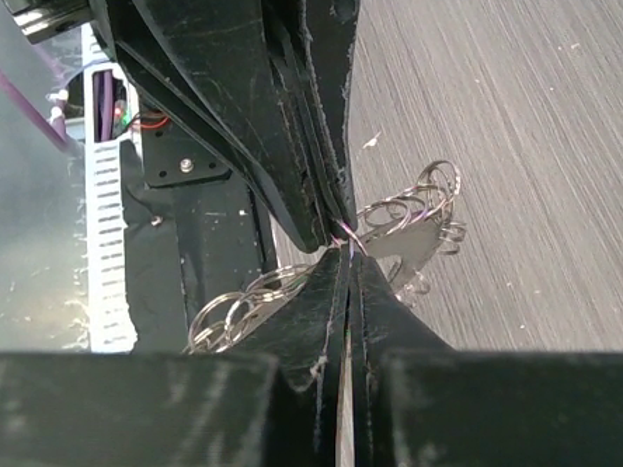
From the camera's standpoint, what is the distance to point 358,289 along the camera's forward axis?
0.113 meters

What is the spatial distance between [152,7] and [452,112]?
0.443 metres

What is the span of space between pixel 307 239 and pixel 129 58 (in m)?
0.068

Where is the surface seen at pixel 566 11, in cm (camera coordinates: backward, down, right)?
(-54.9, -23.6, 27.1)

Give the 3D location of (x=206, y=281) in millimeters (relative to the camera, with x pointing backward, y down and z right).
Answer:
(-425, 35, -78)

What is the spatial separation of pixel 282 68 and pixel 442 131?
0.391m

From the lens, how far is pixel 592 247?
434 mm

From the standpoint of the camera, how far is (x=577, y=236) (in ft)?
1.437

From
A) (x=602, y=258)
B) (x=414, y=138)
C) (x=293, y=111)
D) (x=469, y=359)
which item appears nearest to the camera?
(x=469, y=359)

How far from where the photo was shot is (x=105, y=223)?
44.6 cm

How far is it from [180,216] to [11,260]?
0.415ft

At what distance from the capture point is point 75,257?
0.435 metres

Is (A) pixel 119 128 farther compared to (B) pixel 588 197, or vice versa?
(A) pixel 119 128

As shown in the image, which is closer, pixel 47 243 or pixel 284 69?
pixel 284 69

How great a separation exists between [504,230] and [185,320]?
25.9 cm

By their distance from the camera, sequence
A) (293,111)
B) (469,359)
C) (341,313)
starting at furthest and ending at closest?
(293,111), (341,313), (469,359)

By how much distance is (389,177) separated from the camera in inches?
18.20

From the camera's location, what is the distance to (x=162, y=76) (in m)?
0.136

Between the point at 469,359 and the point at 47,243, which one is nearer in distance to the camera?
the point at 469,359

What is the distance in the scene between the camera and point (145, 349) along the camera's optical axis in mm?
405

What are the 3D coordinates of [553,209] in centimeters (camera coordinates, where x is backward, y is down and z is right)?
(-44.8, -2.0, 20.5)

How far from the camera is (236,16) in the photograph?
3.68 inches

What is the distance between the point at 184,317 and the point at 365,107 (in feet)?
0.784
